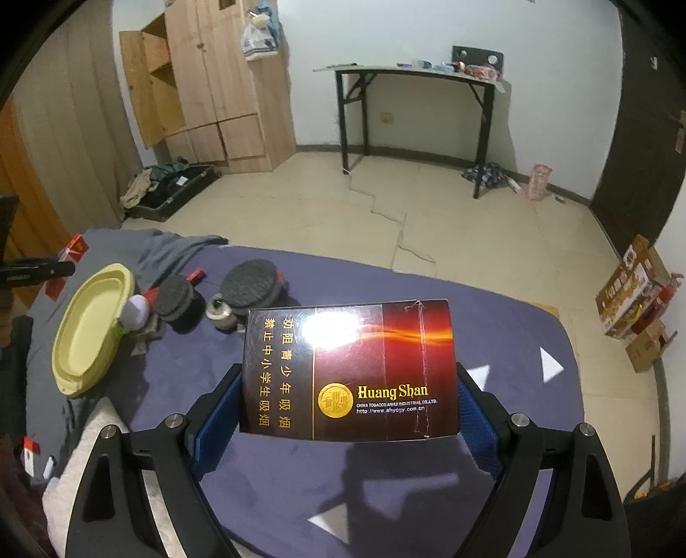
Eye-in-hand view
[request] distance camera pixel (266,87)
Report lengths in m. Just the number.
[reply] 1.533
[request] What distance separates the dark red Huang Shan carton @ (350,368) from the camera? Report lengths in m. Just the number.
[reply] 0.097
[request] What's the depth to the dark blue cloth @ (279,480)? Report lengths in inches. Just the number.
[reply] 9.6
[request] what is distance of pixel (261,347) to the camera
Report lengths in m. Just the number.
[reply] 0.105
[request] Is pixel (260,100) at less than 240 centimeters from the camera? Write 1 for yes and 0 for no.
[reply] 1
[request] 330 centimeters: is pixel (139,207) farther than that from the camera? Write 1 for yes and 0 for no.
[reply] 0
